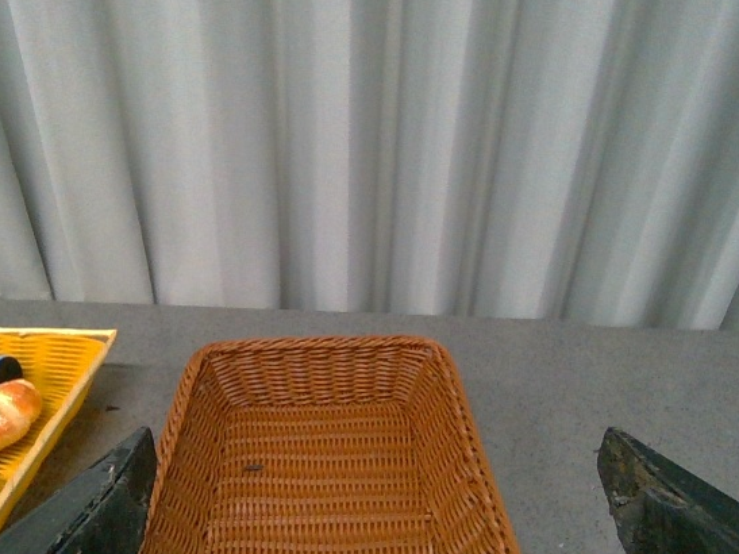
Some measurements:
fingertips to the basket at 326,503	33.9 centimeters
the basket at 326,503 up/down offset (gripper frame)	down by 26.3 centimeters
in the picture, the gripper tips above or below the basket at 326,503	above
